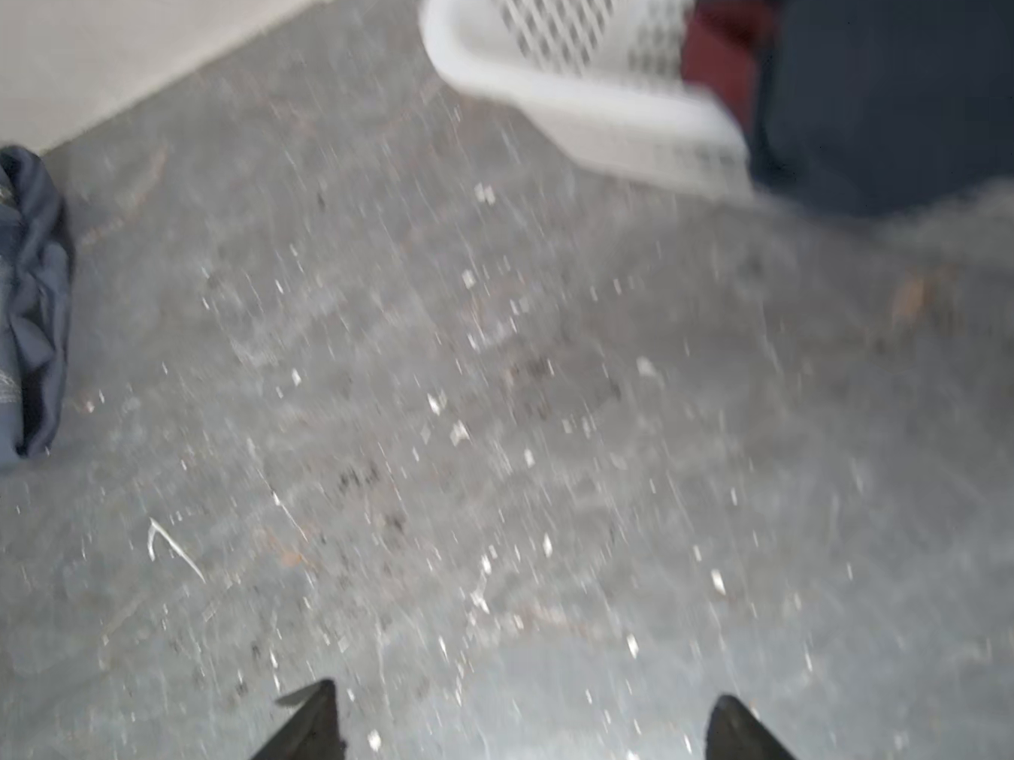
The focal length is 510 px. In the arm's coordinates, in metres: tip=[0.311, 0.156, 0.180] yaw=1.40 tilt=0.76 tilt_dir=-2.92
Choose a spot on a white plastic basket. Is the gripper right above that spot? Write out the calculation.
White plastic basket: at (568, 46)
Going straight down, the gripper lands at: (640, 610)
Gap right in the image ≈ -0.018 m
Gap up in the image ≈ 0.271 m
Image right, in the arm's axes = (cos(yaw), sin(yaw)) = (cos(1.40), sin(1.40)) = (0.170, 0.985)
Image up, in the arm's axes = (-sin(yaw), cos(yaw)) = (-0.985, 0.170)
Move = gap right × image right + gap up × image up = -0.018 × (0.170, 0.985) + 0.271 × (-0.985, 0.170) = (-0.270, 0.028) m
Target = tip + move = (0.311, 0.156) + (-0.270, 0.028) = (0.041, 0.184) m
Length of the move = √((-0.270)² + 0.028²) = 0.271 m
Lined up (within 0.02 m)? 0.271 ≥ 0.02, so no
